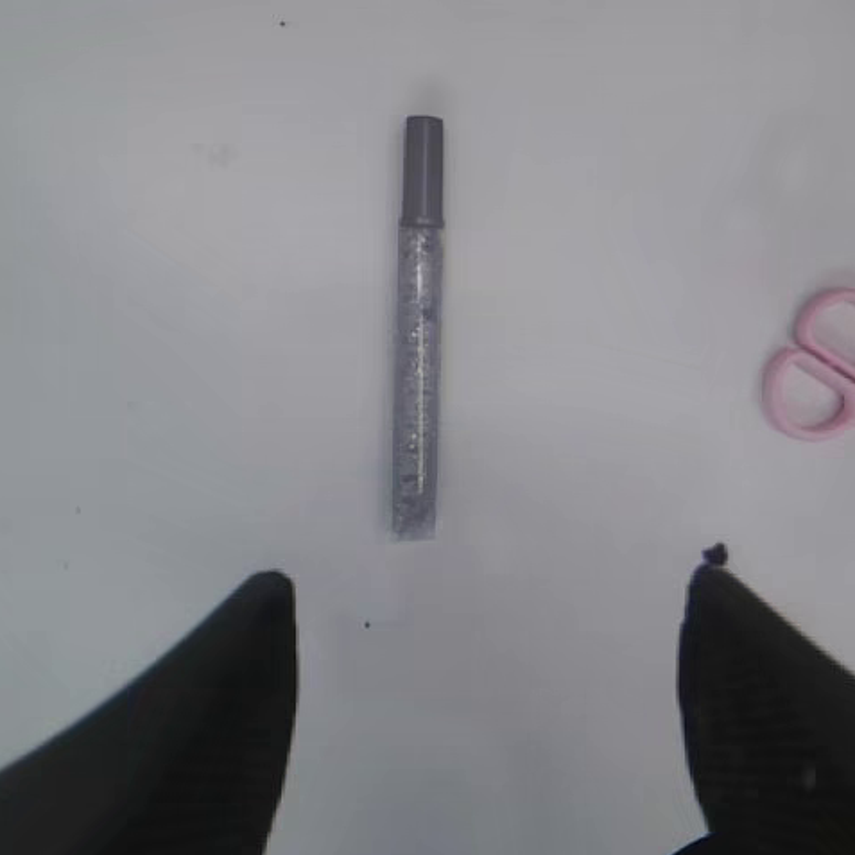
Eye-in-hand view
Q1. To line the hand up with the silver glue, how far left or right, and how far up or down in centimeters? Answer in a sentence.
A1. Go 1.9 cm left and 0.3 cm up.

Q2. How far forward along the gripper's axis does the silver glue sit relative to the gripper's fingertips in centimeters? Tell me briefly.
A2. Around 15.6 cm to go.

